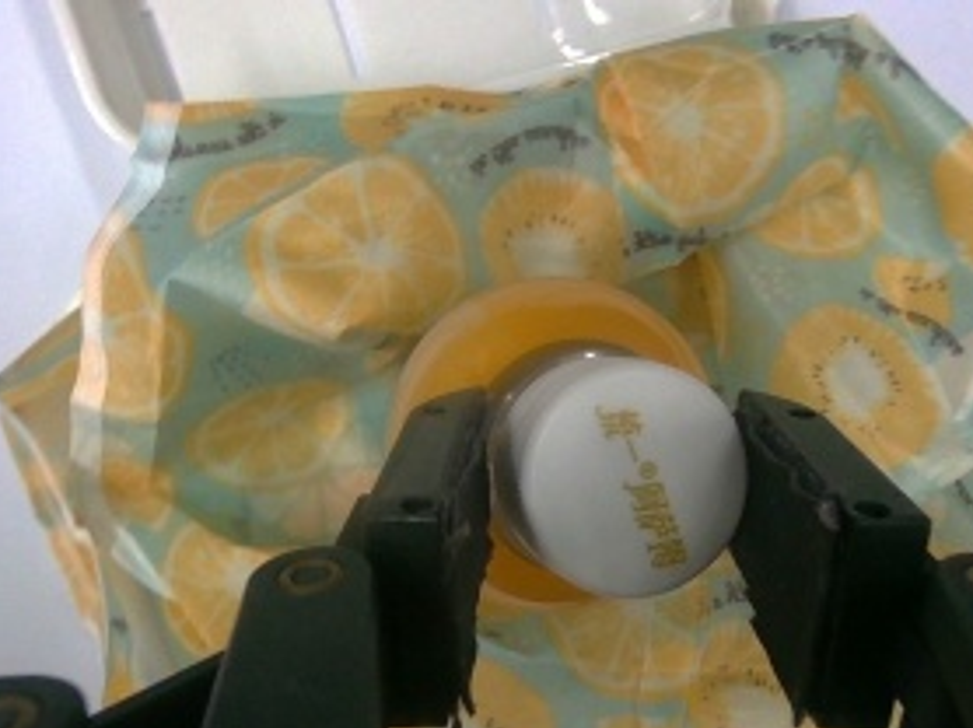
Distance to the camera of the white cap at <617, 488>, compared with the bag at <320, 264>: closer.
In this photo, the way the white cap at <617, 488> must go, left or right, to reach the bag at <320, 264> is left.
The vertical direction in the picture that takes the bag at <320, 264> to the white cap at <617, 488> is down.
